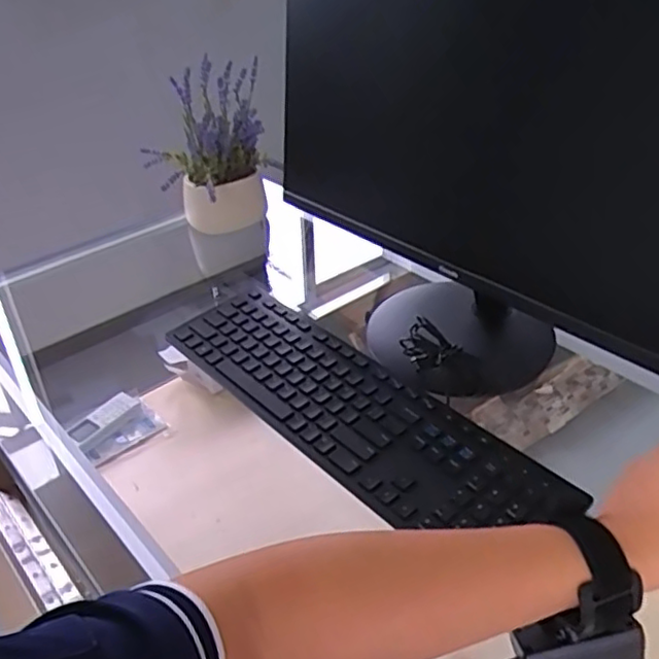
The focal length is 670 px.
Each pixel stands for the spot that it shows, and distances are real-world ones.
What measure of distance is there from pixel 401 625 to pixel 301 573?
0.06 m

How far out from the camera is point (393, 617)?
0.33 meters

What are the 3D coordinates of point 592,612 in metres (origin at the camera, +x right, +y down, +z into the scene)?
(0.136, 0.147, 0.346)

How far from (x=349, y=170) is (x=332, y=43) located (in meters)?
0.36

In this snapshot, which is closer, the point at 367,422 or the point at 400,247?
the point at 367,422

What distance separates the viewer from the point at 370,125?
1184 millimetres

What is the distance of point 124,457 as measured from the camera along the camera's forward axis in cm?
102.5

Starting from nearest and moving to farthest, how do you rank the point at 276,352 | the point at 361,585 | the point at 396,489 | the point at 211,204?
the point at 361,585
the point at 396,489
the point at 276,352
the point at 211,204

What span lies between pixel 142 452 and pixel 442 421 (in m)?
0.59

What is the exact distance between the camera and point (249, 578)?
0.33m

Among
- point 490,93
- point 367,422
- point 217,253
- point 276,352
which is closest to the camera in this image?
point 367,422

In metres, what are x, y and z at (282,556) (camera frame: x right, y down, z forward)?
(-0.024, 0.116, 0.341)

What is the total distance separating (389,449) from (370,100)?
742 mm

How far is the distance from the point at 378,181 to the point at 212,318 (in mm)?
678

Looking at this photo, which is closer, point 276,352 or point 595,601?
point 595,601

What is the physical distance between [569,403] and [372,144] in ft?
3.62

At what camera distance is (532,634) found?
0.40 m

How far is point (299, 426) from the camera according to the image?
615 millimetres

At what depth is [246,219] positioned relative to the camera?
3.293 feet

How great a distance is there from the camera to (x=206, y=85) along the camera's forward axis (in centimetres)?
101.8

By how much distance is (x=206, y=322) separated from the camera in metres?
0.76

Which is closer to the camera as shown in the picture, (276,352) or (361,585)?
(361,585)

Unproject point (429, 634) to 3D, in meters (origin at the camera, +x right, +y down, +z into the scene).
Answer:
(0.051, 0.155, 0.339)
